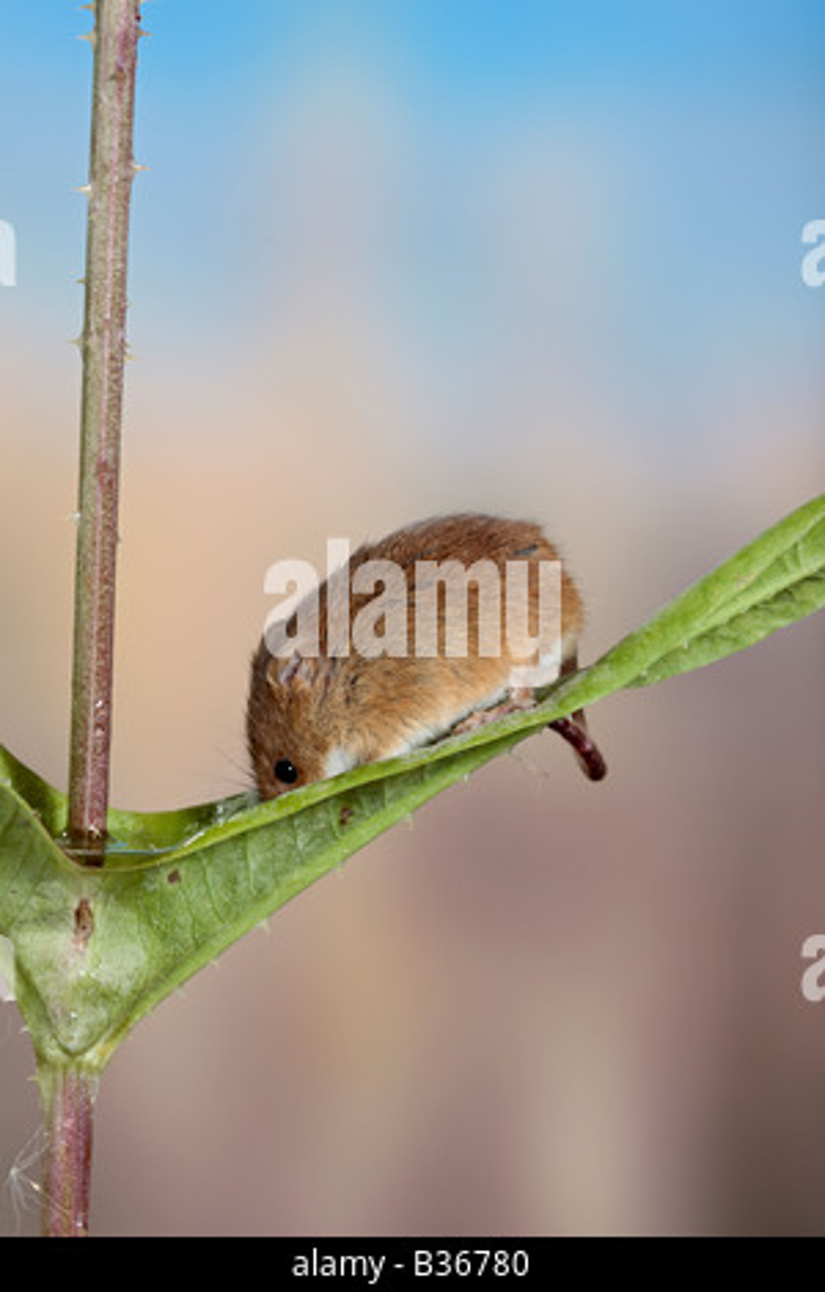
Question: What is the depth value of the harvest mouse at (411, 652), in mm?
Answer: 313 mm

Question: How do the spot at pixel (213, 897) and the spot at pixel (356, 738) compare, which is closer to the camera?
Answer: the spot at pixel (213, 897)

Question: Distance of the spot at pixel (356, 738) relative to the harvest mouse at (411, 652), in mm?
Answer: 19 mm

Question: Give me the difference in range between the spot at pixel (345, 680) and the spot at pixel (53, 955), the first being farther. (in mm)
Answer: 78 mm

